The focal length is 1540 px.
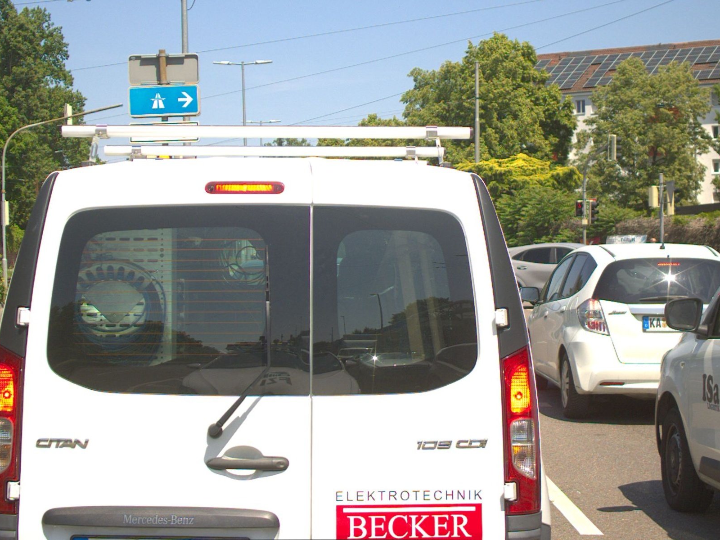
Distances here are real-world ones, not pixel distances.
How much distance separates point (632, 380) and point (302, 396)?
8.77 metres

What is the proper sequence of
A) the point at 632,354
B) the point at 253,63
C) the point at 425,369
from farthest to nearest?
the point at 253,63, the point at 632,354, the point at 425,369

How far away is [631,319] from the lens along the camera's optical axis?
1283cm

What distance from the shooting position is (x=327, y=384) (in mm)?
4344

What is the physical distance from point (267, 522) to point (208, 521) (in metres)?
0.17

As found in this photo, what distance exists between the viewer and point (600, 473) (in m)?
10.4

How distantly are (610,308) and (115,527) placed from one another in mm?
8974

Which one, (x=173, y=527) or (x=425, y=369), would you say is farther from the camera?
(x=425, y=369)

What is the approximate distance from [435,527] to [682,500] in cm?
481

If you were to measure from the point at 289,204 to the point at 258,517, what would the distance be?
0.89m

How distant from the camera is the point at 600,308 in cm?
1293

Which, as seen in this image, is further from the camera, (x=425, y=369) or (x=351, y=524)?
(x=425, y=369)

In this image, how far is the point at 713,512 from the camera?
8.56 m

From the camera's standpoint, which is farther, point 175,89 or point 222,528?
point 175,89

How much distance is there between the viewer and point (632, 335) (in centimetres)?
1282

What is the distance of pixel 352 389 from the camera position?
4395 mm

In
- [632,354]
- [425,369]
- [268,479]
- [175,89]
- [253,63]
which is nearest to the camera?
[268,479]

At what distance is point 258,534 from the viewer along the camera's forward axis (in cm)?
438

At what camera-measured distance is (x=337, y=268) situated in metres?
4.39

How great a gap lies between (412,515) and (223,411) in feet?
2.02

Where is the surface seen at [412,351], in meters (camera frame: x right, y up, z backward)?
(0.16, -0.25, -4.75)

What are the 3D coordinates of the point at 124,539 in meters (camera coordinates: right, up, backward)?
(-0.66, -0.75, -4.33)

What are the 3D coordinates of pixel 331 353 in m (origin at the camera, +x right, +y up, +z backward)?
(-0.08, -0.24, -4.42)
